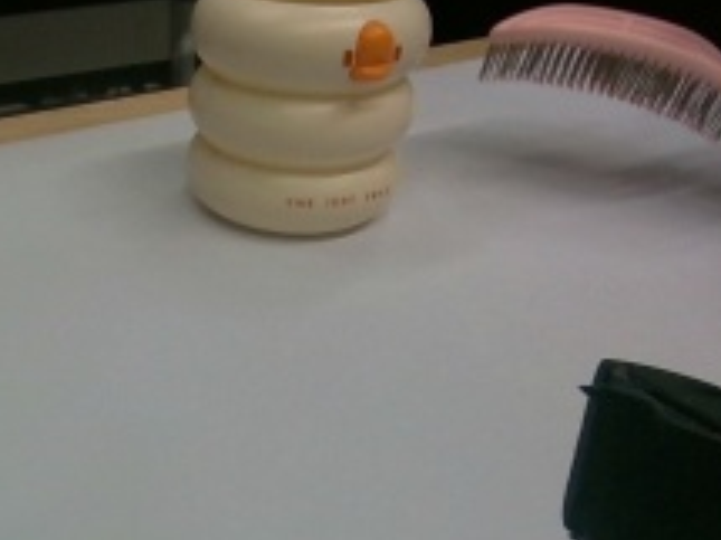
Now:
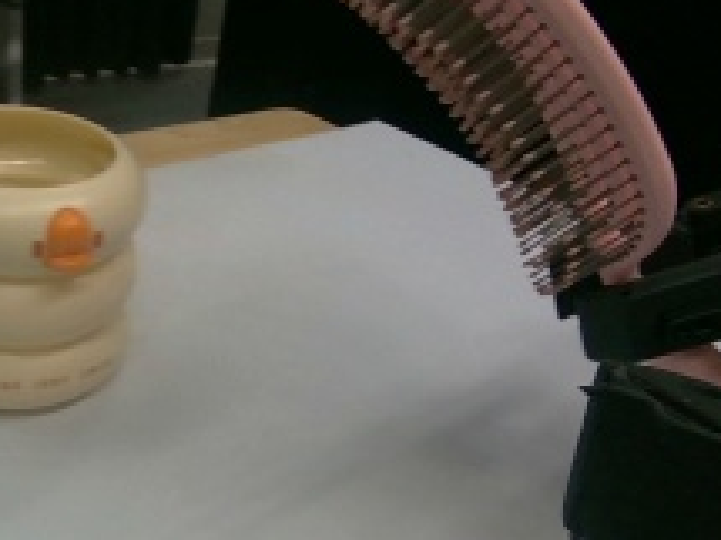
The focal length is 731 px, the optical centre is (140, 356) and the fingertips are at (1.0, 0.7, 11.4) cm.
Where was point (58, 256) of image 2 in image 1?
[364, 65]
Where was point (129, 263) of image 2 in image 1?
[408, 99]
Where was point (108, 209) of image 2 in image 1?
[406, 27]
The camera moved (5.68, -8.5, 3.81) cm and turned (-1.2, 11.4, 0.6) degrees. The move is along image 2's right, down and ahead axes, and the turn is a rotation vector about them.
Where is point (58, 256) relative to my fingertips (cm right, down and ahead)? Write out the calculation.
In image 1: (364, 65)
Lens distortion: small
Without the rotation = (364, 65) rotated by (1.2, -11.4, -0.6) degrees = (210, 57)
Parallax in y = 57 - 256 = -199 px
Pixels from centre = 57 - 356 = -299 px
Depth = (focal length * move down - pixels from centre * move ahead) / parallax = (731 * (-8.5) - (-299) * 3.81) / (-199) = (-6213.5 - (-1139.19)) / (-199) = -5074.31 / (-199) = 25.5 cm
Right of the camera = (x - centre x) * depth / focal length = (58 - 140) * 25.5 / 731 = -2.9 cm
Down from the camera = (y - centre y) * depth / focal length = (256 - 356) * 25.5 / 731 = -3.5 cm
From the fingertips = (right, down, depth) - fingertips = (-2.9, -3.5, 25.5) - (1.0, 0.7, 11.4) = (-3.9, -4.2, 14.1) cm
Between the fingers? no
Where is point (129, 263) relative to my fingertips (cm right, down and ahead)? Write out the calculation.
In image 1: (408, 99)
Lens distortion: small
Without the rotation = (408, 99) rotated by (1.2, -11.4, -0.6) degrees = (251, 93)
Parallax in y = 93 - 263 = -170 px
Pixels from centre = 93 - 356 = -263 px
Depth = (focal length * move down - pixels from centre * move ahead) / parallax = (731 * (-8.5) - (-263) * 3.81) / (-170) = (-6213.5 - (-1002.03)) / (-170) = -5211.47 / (-170) = 30.7 cm
Right of the camera = (x - centre x) * depth / focal length = (129 - 140) * 30.7 / 731 = -0.5 cm
Down from the camera = (y - centre y) * depth / focal length = (263 - 356) * 30.7 / 731 = -3.9 cm
From the fingertips = (right, down, depth) - fingertips = (-0.5, -3.9, 30.7) - (1.0, 0.7, 11.4) = (-1.5, -4.6, 19.3) cm
Between the fingers? no
